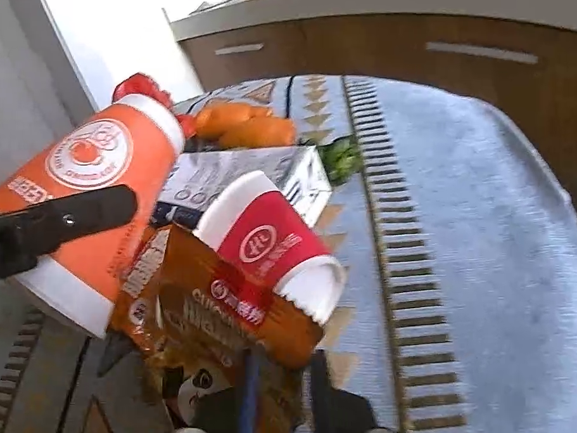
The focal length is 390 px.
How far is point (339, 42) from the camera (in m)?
0.501
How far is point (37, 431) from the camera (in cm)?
19.3
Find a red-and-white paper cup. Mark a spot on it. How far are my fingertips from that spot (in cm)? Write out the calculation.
Where the fingertips would meet: pixel (287, 379), depth ≈ 12.9 cm
Red-and-white paper cup: pixel (252, 226), depth ≈ 17.9 cm
Forward = object depth − fingertip depth = 17.9 − 12.9 = 5.0 cm
Right of the fingertips ≈ -1.6 cm
Down from the fingertips ≈ -5.7 cm
Straight-line distance = √(forward² + right² + down²) = √(5.0² + (-1.6)² + (-5.7)²) = 7.7 cm
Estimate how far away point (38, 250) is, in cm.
12.7
